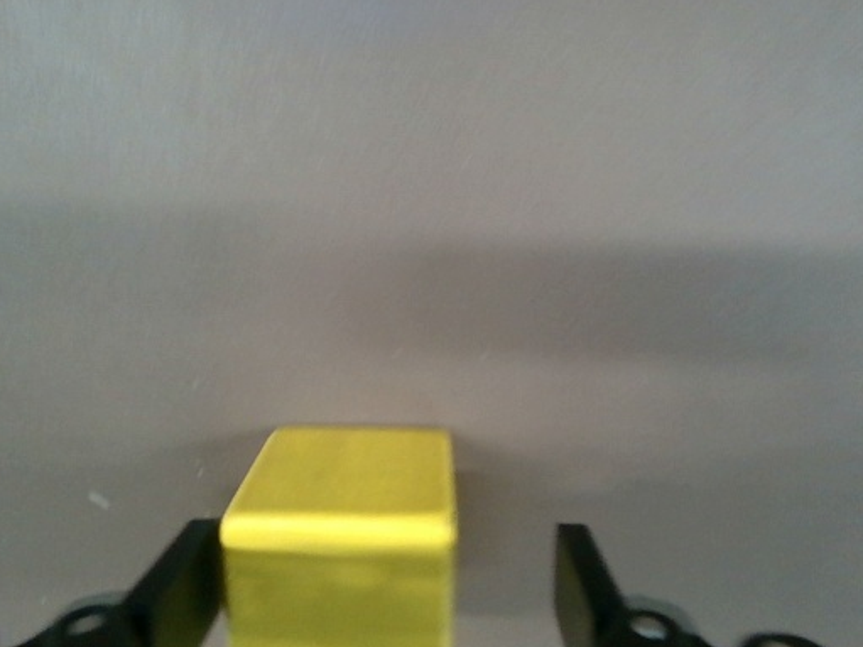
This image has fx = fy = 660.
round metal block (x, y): not visible
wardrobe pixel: not in this picture
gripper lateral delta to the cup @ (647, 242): no cup visible
